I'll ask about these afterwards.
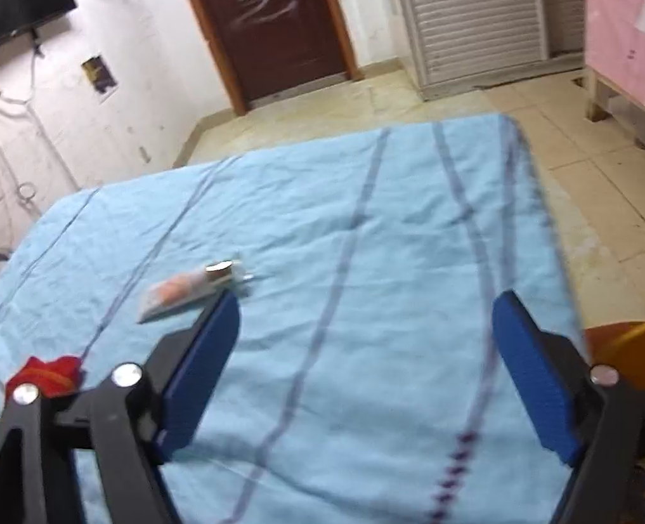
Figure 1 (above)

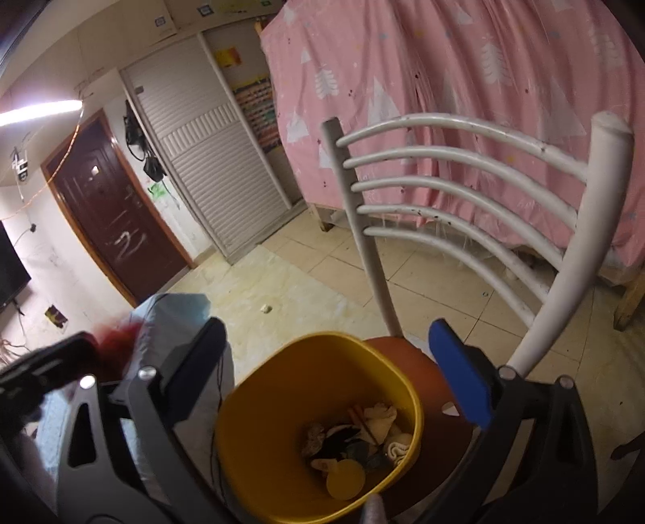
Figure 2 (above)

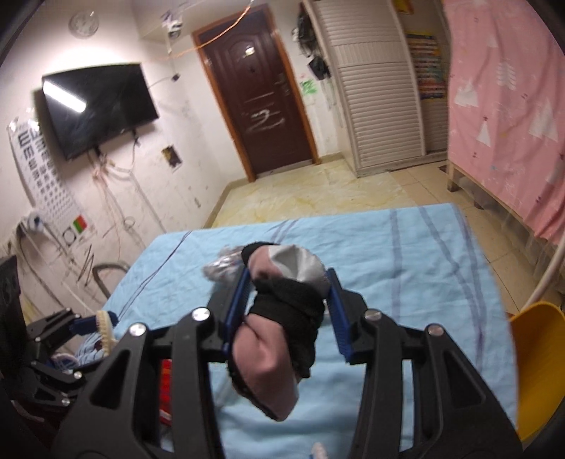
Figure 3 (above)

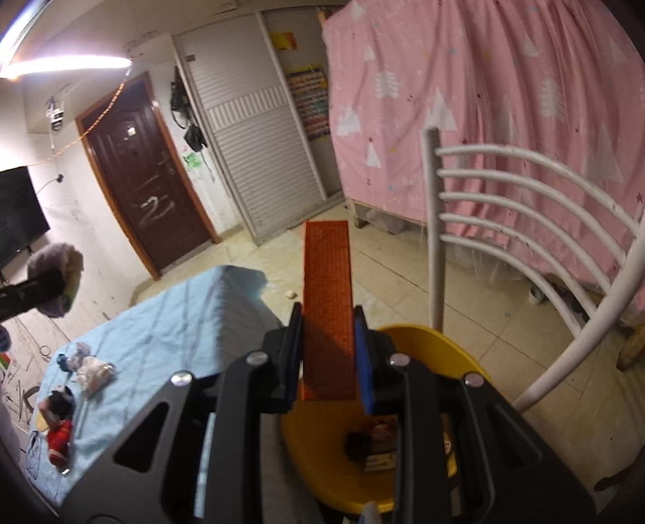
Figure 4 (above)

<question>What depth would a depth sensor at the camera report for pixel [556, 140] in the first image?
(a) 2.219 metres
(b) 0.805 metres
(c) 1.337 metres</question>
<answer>c</answer>
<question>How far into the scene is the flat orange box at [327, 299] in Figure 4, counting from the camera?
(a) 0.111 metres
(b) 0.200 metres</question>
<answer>a</answer>
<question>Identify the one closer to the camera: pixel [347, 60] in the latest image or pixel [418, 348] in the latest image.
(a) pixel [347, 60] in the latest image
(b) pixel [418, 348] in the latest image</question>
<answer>b</answer>
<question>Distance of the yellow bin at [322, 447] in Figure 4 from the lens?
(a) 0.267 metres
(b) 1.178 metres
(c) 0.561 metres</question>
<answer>a</answer>
